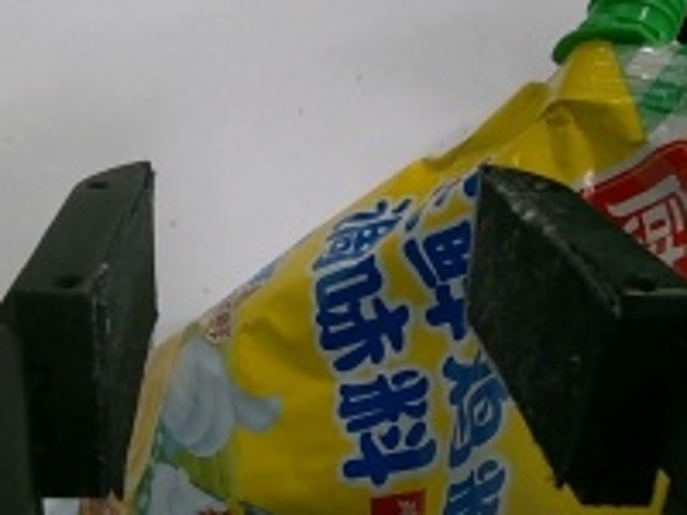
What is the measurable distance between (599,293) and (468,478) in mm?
64

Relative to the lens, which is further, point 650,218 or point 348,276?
point 348,276

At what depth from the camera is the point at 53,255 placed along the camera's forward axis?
0.080 meters

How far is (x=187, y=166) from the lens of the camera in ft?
0.964

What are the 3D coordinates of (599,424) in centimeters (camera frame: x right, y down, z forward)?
(2.5, 1.6, 7.9)

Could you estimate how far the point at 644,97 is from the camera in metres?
0.131

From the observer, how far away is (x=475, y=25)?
458 mm

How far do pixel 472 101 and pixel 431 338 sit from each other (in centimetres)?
29.5

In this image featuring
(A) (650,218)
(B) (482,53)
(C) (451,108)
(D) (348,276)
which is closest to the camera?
(A) (650,218)

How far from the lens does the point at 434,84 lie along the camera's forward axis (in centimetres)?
41.1

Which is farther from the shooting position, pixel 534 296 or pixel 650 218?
pixel 650 218

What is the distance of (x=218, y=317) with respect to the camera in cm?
18.6

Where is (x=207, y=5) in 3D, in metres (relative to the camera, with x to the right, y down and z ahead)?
(-0.063, -0.118, 0.337)

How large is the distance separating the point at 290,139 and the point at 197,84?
0.048 m

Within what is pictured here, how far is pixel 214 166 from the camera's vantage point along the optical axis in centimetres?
30.2

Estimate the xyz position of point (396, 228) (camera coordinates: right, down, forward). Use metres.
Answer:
(0.010, -0.006, 0.157)

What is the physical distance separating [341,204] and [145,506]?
0.184 metres

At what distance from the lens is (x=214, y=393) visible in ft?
0.570

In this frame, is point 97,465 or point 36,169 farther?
point 36,169

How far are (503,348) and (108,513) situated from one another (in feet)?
0.433

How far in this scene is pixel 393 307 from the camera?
0.156 metres

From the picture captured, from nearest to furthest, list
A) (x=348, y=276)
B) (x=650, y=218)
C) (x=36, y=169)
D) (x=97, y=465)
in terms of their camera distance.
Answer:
(x=97, y=465), (x=650, y=218), (x=348, y=276), (x=36, y=169)
